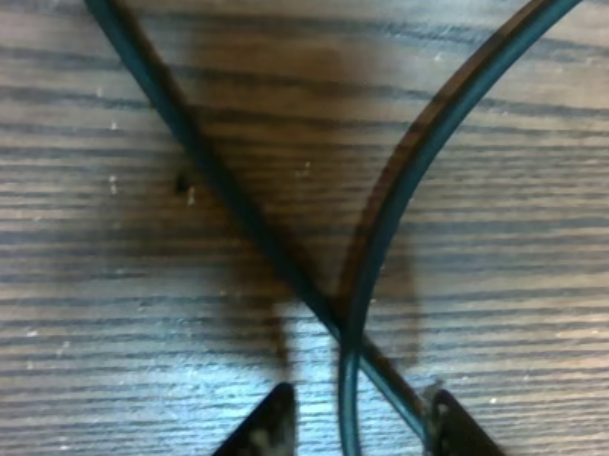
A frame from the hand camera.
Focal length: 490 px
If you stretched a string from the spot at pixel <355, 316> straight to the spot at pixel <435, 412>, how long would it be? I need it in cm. 2.5 cm
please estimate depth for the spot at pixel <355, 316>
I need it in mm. 97 mm
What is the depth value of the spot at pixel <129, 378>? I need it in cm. 10.3 cm
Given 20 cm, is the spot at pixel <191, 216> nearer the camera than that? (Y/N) Y
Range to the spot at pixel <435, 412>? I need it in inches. 3.1 in
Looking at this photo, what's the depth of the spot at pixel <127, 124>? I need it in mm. 86 mm
